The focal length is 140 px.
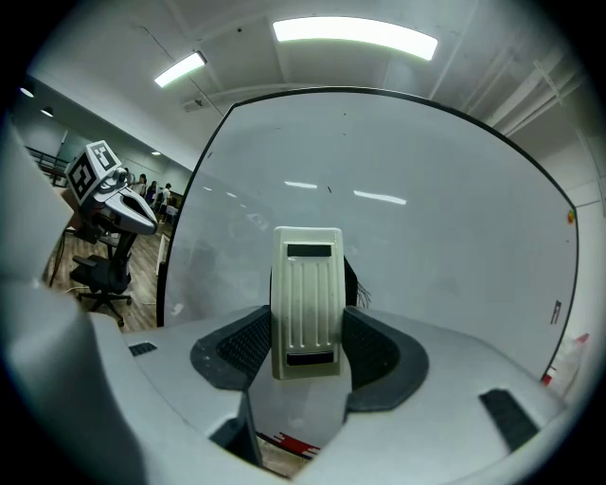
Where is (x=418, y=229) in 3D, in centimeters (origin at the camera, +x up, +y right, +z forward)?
(1.0, 15.3, 16.3)

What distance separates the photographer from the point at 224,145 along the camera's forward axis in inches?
11.90

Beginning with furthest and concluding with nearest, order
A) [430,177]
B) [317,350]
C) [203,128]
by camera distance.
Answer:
[203,128], [430,177], [317,350]

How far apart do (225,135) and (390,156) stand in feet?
1.30

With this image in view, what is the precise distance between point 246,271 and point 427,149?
14.33 inches

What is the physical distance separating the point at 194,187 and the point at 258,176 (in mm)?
217

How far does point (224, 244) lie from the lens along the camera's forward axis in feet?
0.83

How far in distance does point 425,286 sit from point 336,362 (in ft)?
0.51

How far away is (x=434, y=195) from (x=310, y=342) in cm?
23.7

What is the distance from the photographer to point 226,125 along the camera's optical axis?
320mm

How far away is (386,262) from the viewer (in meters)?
0.17

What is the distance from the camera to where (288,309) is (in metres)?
0.09

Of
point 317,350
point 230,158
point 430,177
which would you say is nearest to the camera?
point 317,350

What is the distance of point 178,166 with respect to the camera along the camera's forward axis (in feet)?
10.35

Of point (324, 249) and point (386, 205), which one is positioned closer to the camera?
point (324, 249)

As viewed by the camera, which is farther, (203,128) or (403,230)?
(203,128)

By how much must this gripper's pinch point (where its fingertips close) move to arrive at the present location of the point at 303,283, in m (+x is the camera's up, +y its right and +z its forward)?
(0.020, 0.006, -0.009)

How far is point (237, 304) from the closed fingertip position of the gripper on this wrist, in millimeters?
182

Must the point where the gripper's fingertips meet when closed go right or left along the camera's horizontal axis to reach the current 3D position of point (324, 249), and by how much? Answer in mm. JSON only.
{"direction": "right", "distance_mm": 21}

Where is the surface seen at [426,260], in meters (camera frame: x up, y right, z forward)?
(-0.032, 0.161, 0.155)

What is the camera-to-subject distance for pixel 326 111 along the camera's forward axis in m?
0.23

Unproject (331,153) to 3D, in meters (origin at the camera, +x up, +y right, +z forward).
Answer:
(0.135, 0.044, 0.213)

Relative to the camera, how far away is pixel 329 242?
0.10 m

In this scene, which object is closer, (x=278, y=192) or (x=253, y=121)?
(x=278, y=192)

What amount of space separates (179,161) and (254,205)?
187.68 inches

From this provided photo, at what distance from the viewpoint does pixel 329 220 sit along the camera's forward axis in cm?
20.1

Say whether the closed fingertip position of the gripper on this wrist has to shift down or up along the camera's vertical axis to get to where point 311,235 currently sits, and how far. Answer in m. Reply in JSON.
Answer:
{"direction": "up", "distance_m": 0.054}
